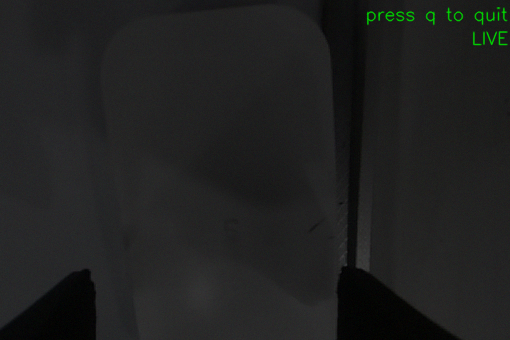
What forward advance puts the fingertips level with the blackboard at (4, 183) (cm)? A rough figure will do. 5 cm.
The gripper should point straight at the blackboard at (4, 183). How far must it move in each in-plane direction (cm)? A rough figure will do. Left: 7 cm and up: 1 cm.
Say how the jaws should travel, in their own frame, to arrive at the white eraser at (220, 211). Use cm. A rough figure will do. Right: 0 cm, up: 2 cm and forward: 1 cm.
